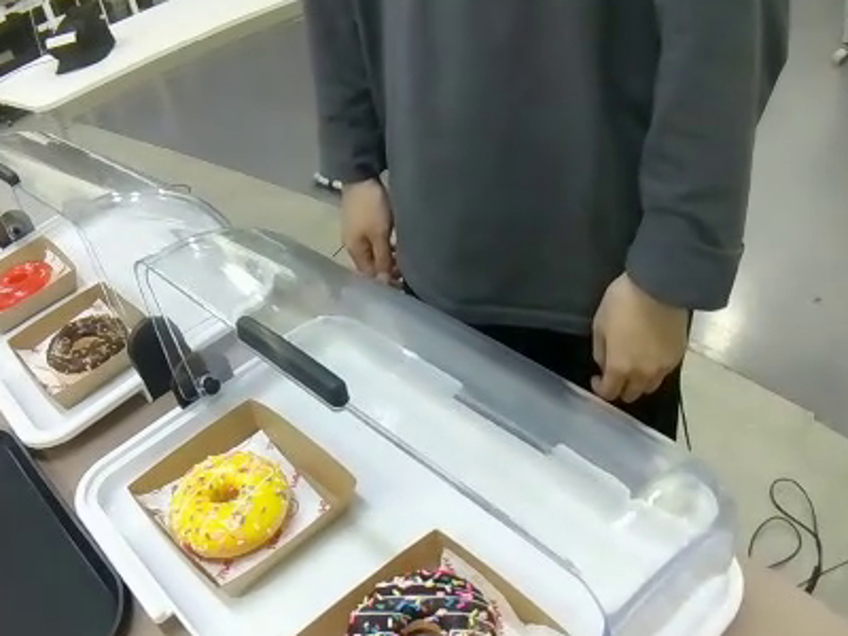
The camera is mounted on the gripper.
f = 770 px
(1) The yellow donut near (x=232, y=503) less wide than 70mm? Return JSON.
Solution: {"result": false}
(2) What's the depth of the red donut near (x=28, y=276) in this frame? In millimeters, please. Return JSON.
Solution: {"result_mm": 890}
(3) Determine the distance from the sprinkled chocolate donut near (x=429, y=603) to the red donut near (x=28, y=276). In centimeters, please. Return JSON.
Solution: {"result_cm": 67.5}
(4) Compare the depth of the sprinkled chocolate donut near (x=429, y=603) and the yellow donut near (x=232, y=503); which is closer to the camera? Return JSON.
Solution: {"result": "sprinkled chocolate donut"}
